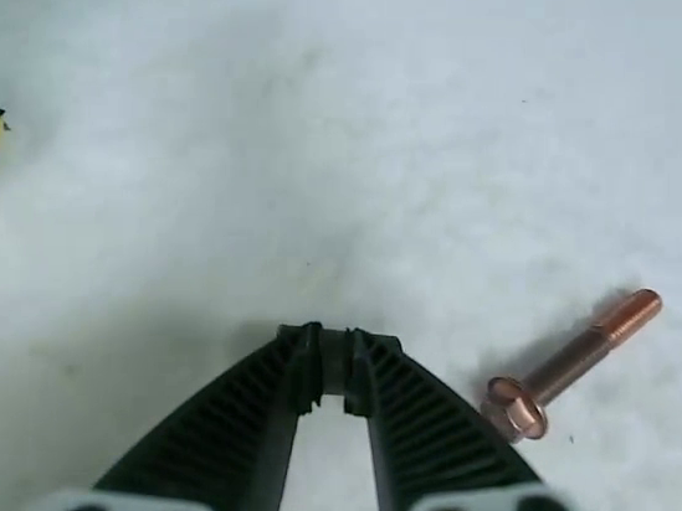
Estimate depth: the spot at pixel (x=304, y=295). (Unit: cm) 16.8cm
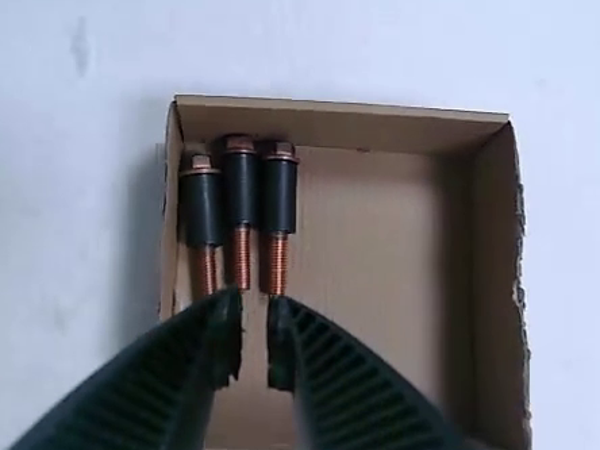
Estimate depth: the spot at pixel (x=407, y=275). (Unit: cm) 30.4cm
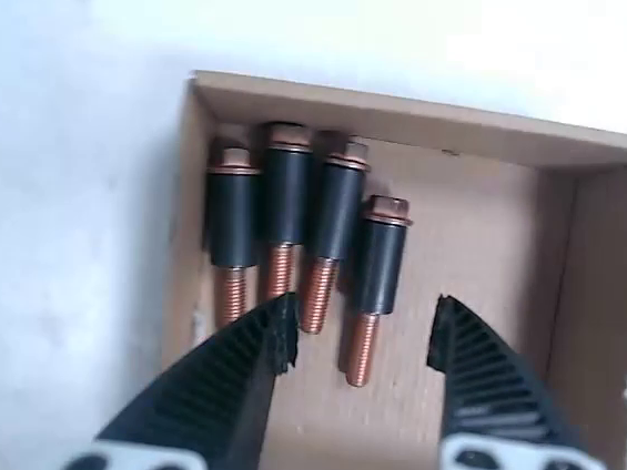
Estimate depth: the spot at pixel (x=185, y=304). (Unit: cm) 18.2cm
